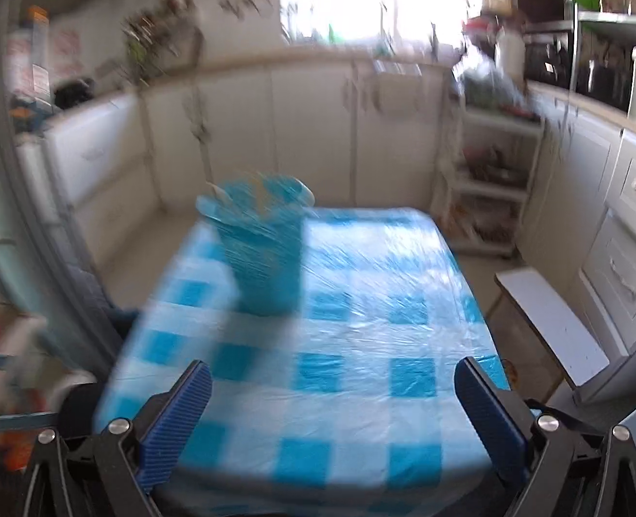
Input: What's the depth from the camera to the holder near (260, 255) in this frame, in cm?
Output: Around 32.6 cm.
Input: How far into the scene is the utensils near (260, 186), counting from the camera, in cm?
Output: Around 39.7 cm.
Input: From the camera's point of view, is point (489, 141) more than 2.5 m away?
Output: No.
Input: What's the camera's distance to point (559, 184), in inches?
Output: Around 29.8 in.
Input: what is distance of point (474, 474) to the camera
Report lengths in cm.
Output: Around 21.3 cm.
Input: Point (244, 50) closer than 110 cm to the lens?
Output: No.
